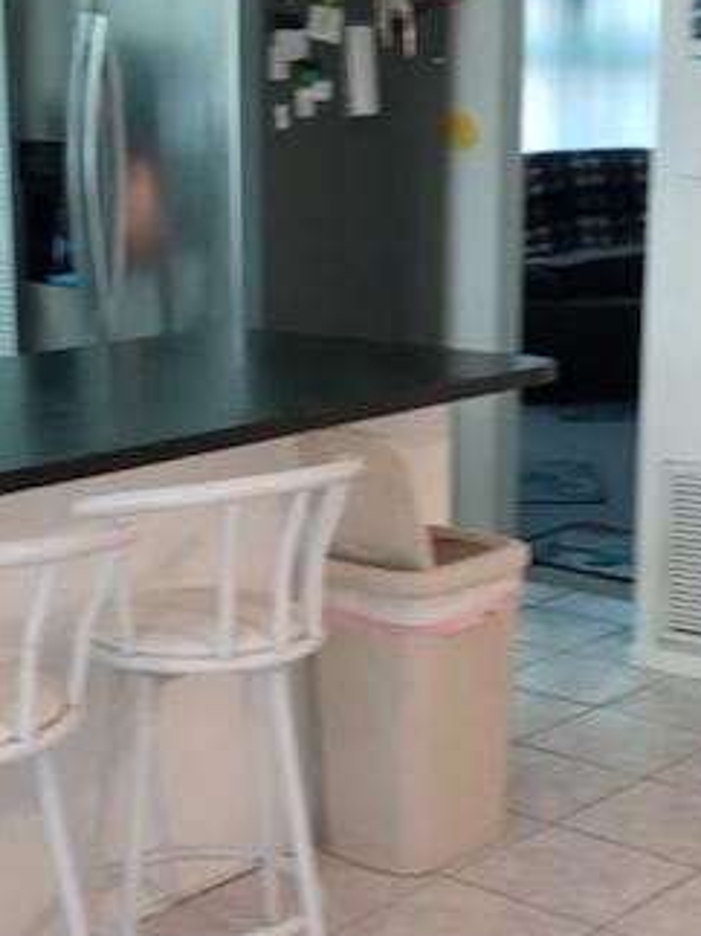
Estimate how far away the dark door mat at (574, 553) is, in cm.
593.0
